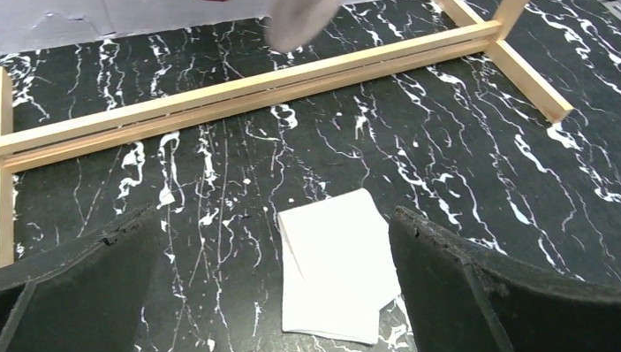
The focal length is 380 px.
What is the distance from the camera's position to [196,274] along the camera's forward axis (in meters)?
0.328

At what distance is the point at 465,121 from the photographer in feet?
1.493

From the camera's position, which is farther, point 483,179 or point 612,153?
point 612,153

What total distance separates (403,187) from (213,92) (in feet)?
0.711

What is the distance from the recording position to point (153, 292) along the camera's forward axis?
31.5 centimetres

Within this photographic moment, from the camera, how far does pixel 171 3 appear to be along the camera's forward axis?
0.468 meters

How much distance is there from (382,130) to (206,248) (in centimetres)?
23.0

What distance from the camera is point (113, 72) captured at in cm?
44.3

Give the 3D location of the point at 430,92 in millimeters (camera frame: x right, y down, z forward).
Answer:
(145, -102, 475)

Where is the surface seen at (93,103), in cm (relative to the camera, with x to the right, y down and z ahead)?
(-24.9, -8.2, 41.5)

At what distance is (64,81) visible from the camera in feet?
1.402

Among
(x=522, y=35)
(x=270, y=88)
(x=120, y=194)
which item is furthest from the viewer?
(x=522, y=35)

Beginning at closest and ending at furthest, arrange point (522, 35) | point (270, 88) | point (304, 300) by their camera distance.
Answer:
1. point (304, 300)
2. point (270, 88)
3. point (522, 35)

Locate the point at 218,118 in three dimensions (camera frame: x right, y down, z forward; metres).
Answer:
(-0.103, -0.064, 0.417)

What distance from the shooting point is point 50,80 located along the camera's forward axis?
0.428m

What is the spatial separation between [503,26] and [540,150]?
0.165 meters

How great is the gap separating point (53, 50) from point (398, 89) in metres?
0.436

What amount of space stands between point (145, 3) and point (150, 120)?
7.12 inches

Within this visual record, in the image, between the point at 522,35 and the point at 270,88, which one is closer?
the point at 270,88

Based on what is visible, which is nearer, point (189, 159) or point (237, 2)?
point (189, 159)

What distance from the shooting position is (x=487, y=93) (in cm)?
48.4

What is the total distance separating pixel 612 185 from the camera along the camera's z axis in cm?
42.6

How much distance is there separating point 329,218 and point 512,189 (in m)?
0.201
